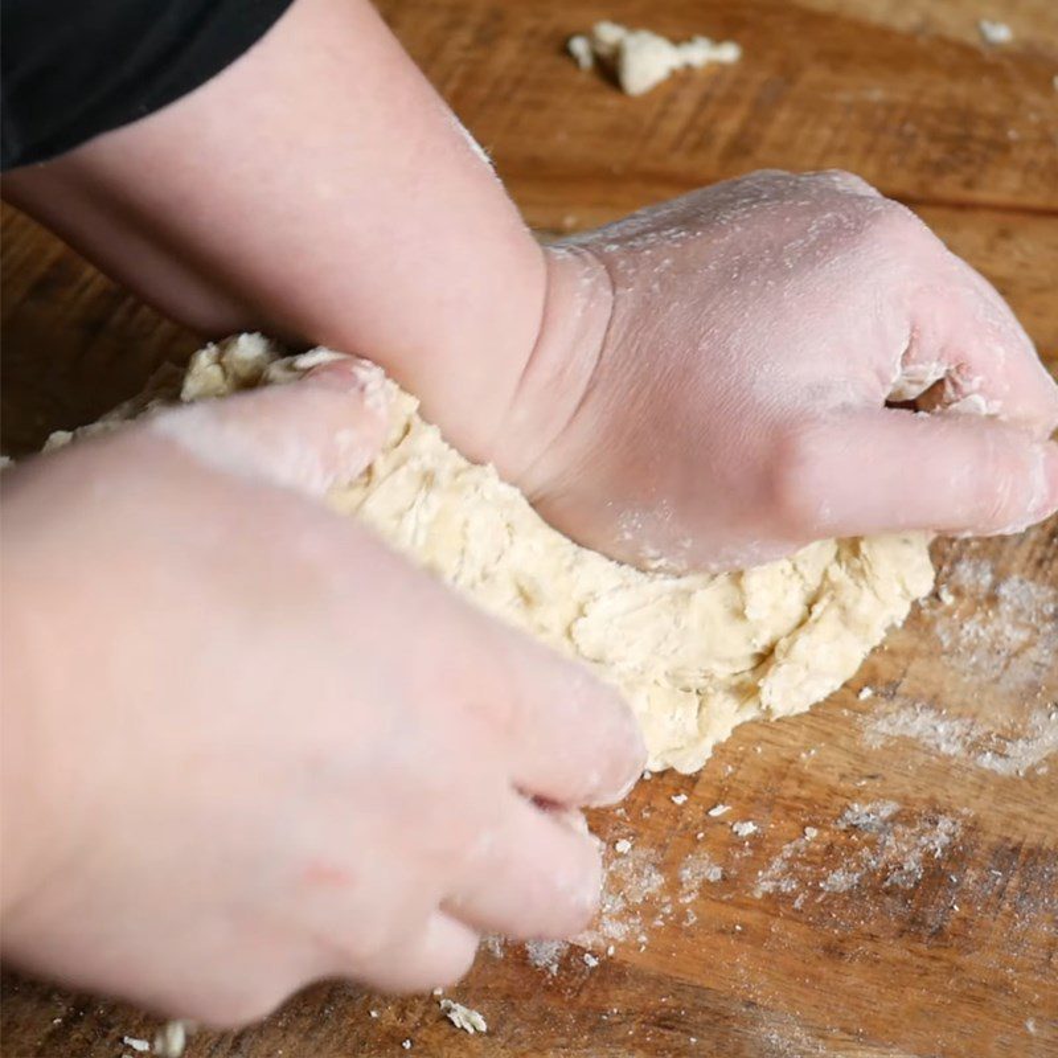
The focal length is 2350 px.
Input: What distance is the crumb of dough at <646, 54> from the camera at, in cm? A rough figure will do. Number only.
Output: 64
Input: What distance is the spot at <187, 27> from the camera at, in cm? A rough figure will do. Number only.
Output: 44
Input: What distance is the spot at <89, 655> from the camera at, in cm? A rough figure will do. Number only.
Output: 37
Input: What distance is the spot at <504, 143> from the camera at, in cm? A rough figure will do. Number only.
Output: 63
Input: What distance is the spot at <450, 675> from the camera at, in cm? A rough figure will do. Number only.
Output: 40
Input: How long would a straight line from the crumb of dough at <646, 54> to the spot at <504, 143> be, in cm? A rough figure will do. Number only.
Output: 5
